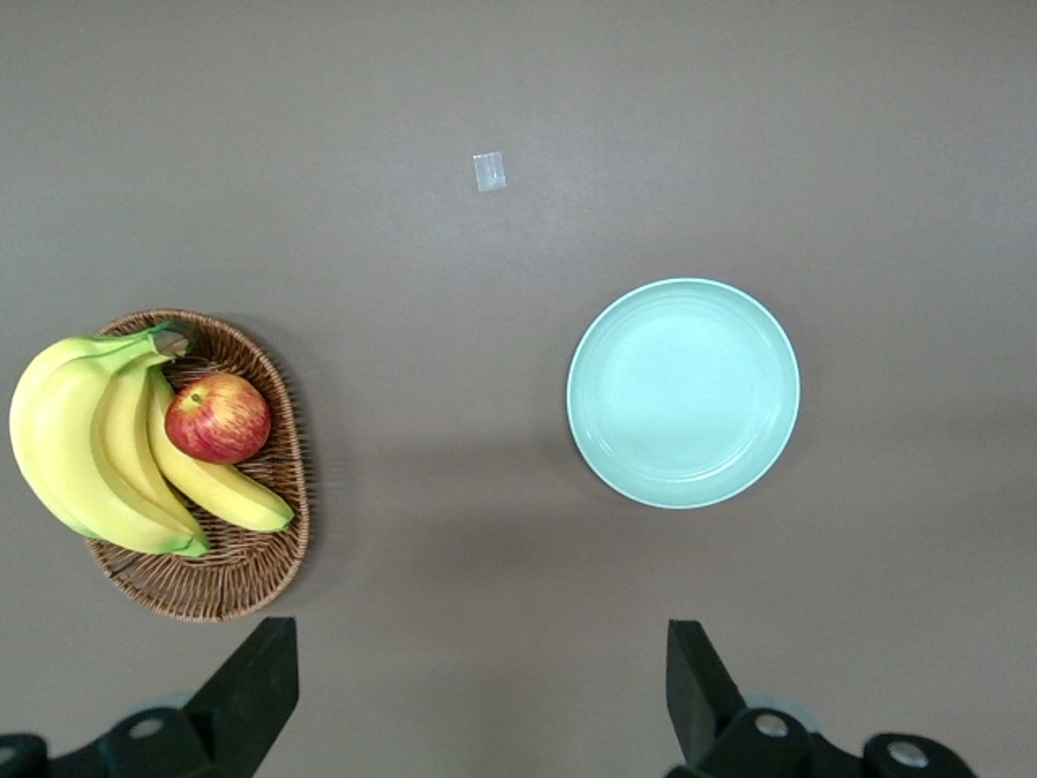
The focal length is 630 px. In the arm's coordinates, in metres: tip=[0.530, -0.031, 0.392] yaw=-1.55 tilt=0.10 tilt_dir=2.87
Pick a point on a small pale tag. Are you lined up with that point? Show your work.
Small pale tag: at (490, 170)
Going straight down, the gripper lands at: (524, 385)
Gap right in the picture ≈ -0.025 m
Gap up in the picture ≈ 0.184 m
Picture right, in the arm's axes = (cos(yaw), sin(yaw)) = (cos(-1.55), sin(-1.55)) = (0.021, -1.000)
Picture up, in the arm's axes = (-sin(yaw), cos(yaw)) = (1.000, 0.021)
Move = gap right × picture right + gap up × picture up = -0.025 × (0.021, -1.000) + 0.184 × (1.000, 0.021) = (0.183, 0.029) m
Goal = tip + move = (0.530, -0.031) + (0.183, 0.029) = (0.713, -0.002) m
Distance to move = √(0.183² + 0.029²) = 0.185 m
Lined up (within 0.02 m)? 0.185 ≥ 0.02, so no
